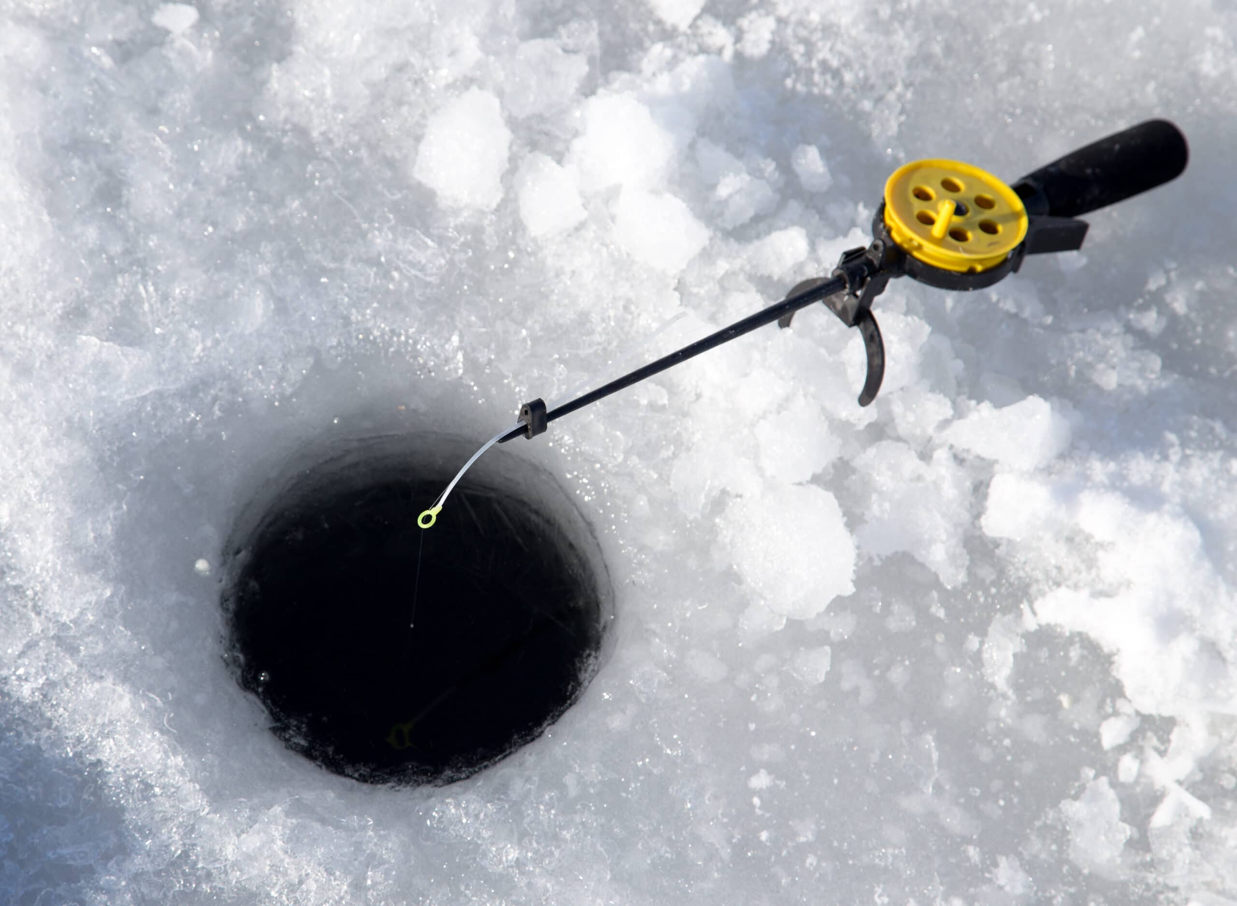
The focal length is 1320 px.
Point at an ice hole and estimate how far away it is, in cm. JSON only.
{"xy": [401, 650], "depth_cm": 64.5}
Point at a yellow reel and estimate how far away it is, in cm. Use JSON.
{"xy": [953, 215], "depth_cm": 51.6}
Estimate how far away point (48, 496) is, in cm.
59.5
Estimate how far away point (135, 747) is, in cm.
56.1
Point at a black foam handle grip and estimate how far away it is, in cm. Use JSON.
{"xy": [1106, 171], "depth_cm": 53.2}
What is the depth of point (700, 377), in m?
0.64
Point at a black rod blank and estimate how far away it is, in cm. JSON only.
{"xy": [694, 351], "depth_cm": 51.1}
